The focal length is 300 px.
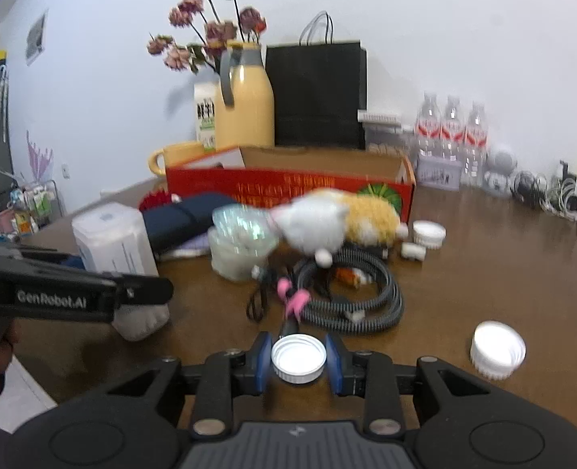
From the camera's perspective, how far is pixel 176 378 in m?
0.08

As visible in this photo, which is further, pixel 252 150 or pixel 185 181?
pixel 252 150

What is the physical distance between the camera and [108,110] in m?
1.07

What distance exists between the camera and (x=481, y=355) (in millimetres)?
148

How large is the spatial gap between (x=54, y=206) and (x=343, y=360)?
6.580ft

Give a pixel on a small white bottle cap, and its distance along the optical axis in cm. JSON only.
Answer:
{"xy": [298, 358], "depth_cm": 12.2}

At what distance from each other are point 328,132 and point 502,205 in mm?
432

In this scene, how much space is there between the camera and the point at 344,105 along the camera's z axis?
0.65m

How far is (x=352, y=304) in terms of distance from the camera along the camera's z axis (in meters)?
0.19

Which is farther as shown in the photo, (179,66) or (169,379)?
(179,66)

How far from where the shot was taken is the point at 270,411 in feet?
0.45

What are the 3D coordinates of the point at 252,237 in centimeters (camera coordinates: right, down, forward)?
(-2.9, 0.2, 23.7)

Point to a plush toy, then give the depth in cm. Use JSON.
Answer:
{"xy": [330, 219], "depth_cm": 22.9}

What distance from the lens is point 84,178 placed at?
1296mm

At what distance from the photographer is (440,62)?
0.60 meters

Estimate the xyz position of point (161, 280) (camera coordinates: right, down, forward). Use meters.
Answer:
(-0.074, 0.025, 0.161)

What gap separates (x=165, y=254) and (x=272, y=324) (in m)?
0.15

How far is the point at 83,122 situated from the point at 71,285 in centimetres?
152.6

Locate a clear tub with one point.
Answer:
[238,243]

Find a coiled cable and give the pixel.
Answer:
(358, 296)

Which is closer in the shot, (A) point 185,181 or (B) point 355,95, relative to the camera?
(A) point 185,181
